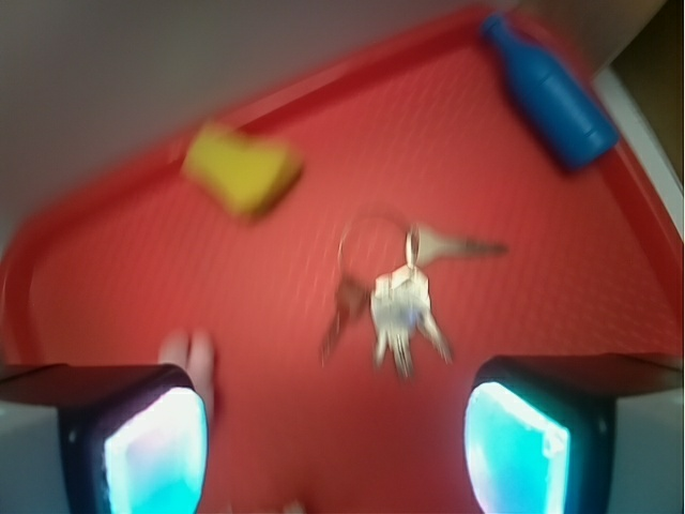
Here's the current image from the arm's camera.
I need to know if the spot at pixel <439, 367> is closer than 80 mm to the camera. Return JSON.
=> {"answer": false}
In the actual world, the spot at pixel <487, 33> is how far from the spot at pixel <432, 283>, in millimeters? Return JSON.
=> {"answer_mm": 162}
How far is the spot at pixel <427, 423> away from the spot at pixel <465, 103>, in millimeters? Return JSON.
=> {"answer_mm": 199}
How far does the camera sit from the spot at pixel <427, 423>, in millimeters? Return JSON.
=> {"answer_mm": 199}
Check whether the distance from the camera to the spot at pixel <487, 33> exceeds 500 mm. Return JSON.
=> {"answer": false}
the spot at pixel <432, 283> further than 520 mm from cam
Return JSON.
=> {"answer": false}
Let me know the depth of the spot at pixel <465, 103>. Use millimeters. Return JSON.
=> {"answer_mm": 223}
